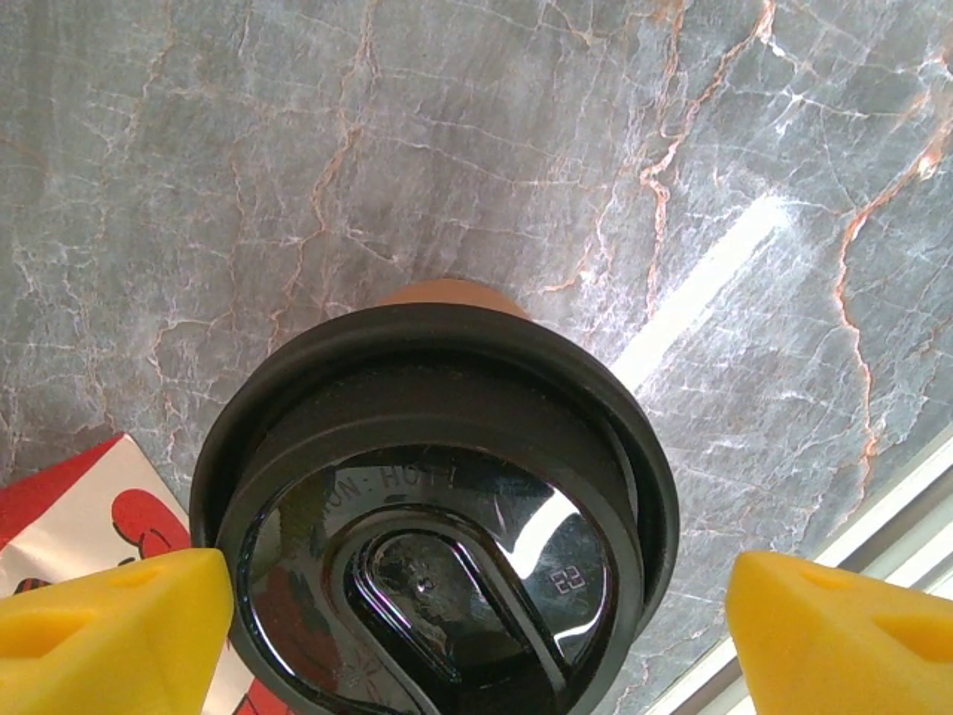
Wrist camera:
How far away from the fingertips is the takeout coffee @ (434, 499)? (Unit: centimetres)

1.5

